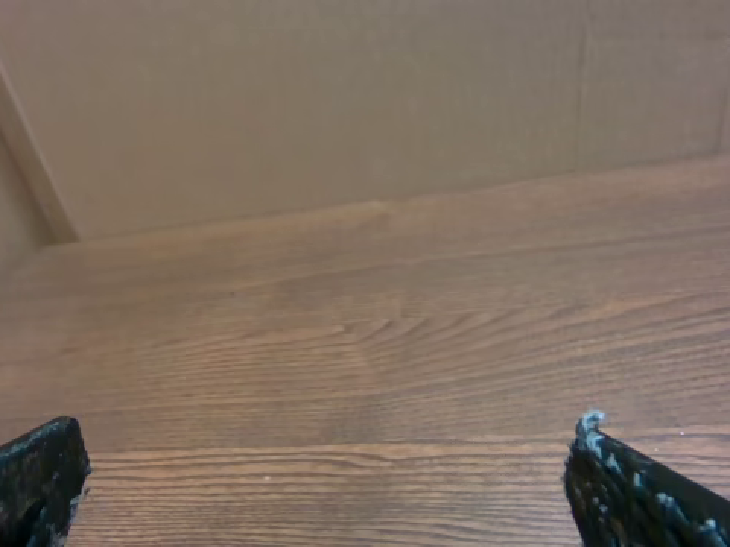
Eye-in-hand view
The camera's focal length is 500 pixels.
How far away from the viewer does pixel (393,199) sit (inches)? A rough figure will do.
approx. 24 in
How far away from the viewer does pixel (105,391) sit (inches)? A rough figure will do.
approx. 15 in
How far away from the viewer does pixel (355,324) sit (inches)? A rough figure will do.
approx. 16 in
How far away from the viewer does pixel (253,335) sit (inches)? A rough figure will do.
approx. 17 in
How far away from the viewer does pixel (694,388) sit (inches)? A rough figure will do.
approx. 12 in
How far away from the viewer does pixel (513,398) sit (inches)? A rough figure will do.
approx. 13 in
